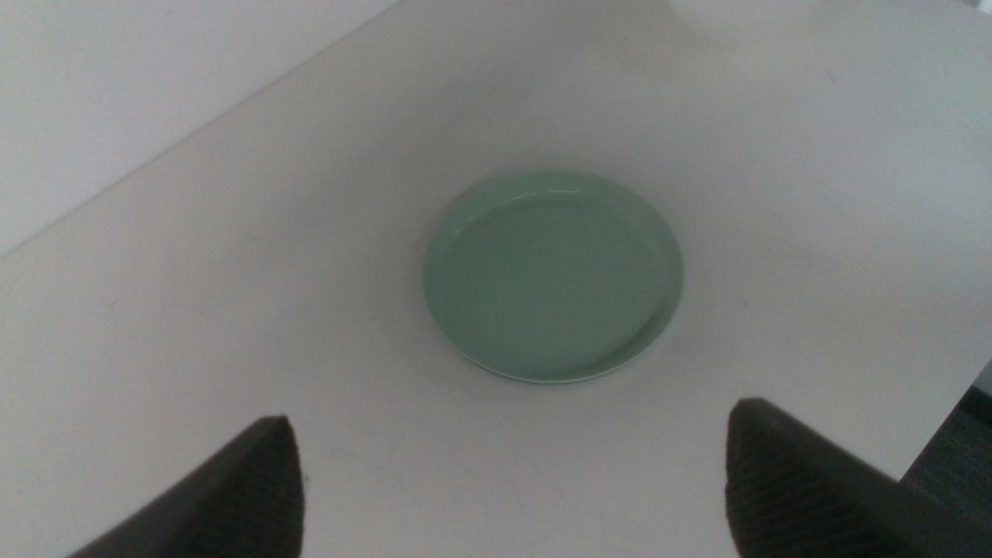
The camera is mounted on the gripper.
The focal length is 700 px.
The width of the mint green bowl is 19.1 cm.
